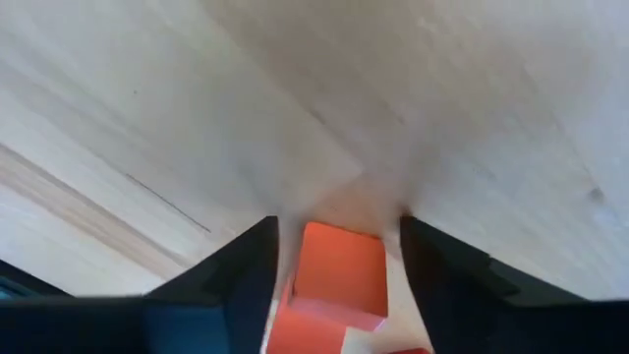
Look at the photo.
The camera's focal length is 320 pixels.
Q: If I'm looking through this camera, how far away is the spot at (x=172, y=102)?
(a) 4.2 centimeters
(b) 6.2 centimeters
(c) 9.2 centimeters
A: (c) 9.2 centimeters
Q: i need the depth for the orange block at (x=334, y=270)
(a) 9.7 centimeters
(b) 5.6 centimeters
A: (a) 9.7 centimeters
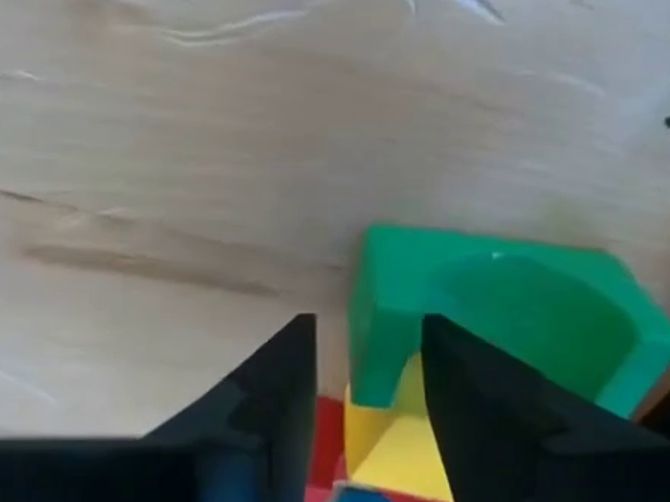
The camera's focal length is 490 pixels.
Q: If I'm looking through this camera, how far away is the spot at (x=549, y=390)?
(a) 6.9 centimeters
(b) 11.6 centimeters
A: (a) 6.9 centimeters
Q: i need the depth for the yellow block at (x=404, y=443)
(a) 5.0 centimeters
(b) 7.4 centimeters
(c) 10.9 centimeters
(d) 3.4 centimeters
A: (c) 10.9 centimeters
